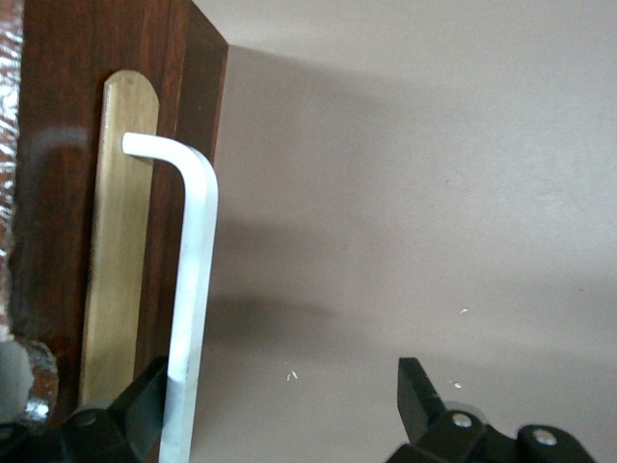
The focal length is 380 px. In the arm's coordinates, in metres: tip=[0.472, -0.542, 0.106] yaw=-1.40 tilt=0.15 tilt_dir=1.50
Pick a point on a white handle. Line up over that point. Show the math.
White handle: at (188, 300)
Going straight down, the gripper lands at: (320, 310)
Gap right in the image ≈ -0.025 m
Gap up in the image ≈ 0.042 m
Image right, in the arm's axes = (cos(yaw), sin(yaw)) = (cos(-1.40), sin(-1.40)) = (0.170, -0.985)
Image up, in the arm's axes = (-sin(yaw), cos(yaw)) = (0.985, 0.170)
Move = gap right × image right + gap up × image up = -0.025 × (0.170, -0.985) + 0.042 × (0.985, 0.170) = (0.037, 0.032) m
New position = tip + move = (0.472, -0.542) + (0.037, 0.032) = (0.509, -0.510) m
Length of the move = √(0.037² + 0.032²) = 0.049 m
Lined up already (within 0.02 m)? 0.049 ≥ 0.02, so no
